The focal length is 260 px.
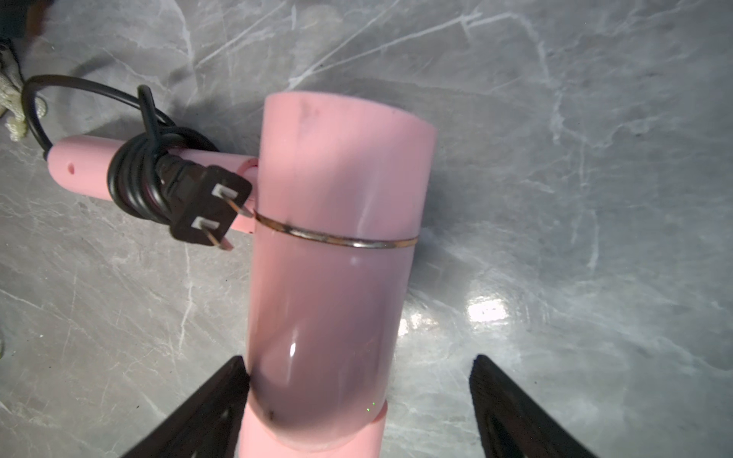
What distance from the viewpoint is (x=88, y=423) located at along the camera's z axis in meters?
0.204

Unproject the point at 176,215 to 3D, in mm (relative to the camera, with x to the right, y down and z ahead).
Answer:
(-63, -3, 89)

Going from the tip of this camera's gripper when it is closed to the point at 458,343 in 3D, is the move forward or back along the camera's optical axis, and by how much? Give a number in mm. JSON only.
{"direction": "forward", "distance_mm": 47}

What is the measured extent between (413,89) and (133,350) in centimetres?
25.0

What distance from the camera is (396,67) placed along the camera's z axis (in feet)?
0.432

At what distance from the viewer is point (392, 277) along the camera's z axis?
89 millimetres

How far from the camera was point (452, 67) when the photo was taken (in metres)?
0.127

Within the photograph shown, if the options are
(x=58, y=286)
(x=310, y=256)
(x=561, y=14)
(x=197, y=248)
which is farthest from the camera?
(x=58, y=286)

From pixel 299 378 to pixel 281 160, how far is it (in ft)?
0.218

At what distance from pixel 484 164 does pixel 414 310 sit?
81 millimetres

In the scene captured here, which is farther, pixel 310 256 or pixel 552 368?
pixel 552 368

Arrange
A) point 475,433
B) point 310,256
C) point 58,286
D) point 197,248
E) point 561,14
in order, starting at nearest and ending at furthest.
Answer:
point 310,256 < point 561,14 < point 475,433 < point 197,248 < point 58,286

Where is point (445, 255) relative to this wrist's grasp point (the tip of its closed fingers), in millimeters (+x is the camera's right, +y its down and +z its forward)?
(46, -35, 43)

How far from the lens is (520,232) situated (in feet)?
0.426

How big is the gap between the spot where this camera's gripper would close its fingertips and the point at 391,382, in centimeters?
7.1

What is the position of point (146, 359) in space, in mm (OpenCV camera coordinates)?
(-153, 92, 185)

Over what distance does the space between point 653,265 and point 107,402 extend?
0.359 m

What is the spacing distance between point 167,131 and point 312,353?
0.117 metres

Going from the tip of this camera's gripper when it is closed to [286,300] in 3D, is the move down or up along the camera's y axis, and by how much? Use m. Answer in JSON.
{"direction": "up", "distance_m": 0.028}

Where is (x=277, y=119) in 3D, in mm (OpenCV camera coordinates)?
(-25, -30, 80)

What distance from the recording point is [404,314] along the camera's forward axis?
14.6 centimetres

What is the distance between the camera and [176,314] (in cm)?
17.5

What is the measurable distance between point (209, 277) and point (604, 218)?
0.726 ft

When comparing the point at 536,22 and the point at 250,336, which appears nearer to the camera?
the point at 250,336

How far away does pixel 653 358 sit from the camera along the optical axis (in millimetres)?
125

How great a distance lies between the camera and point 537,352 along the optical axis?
0.135 metres

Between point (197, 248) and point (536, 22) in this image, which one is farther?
point (197, 248)
